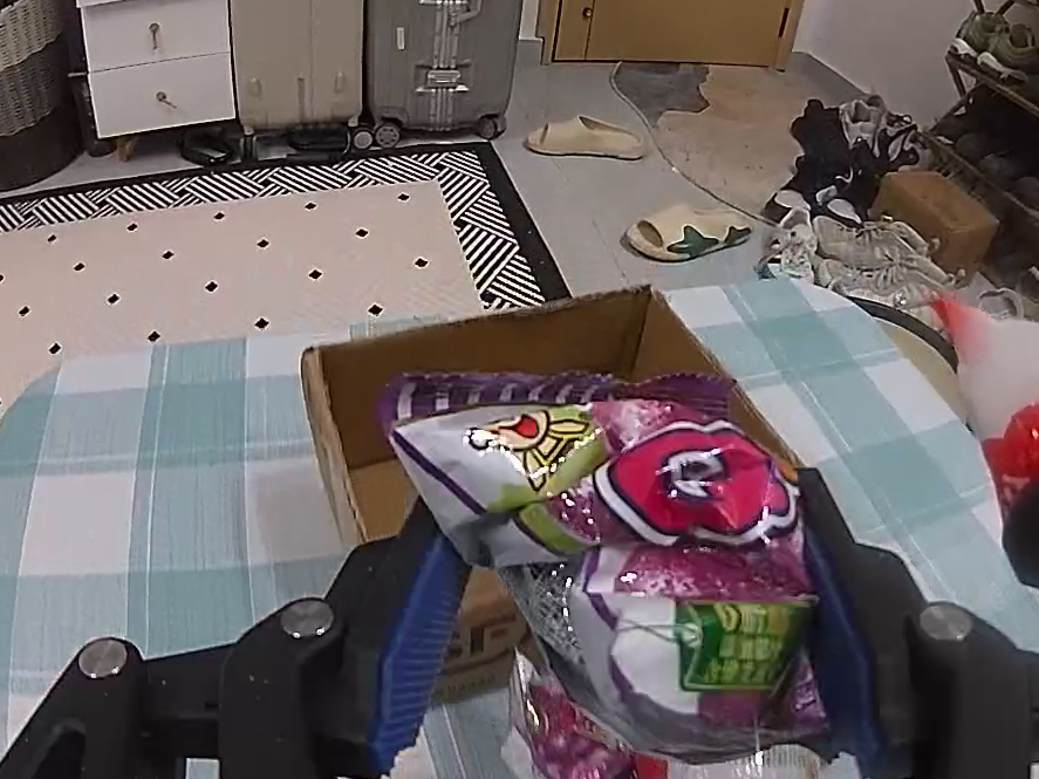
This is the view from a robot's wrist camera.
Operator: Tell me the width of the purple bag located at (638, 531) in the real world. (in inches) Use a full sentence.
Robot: The estimated width of the purple bag located at (638, 531) is 1.6 in.
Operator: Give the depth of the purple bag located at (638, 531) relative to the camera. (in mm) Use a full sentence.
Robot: The z-distance from the camera to the purple bag located at (638, 531) is 94 mm.
